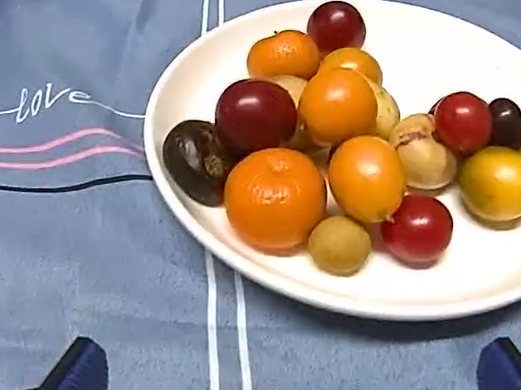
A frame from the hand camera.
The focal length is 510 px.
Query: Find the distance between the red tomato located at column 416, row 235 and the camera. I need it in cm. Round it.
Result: 22 centimetres
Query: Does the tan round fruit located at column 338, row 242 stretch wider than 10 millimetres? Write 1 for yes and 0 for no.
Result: 1
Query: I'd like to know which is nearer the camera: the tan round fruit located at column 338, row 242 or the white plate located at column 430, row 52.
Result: the tan round fruit
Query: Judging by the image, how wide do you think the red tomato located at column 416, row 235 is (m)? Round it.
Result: 0.03 metres
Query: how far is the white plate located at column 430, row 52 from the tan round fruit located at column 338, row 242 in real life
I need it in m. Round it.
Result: 0.20 metres
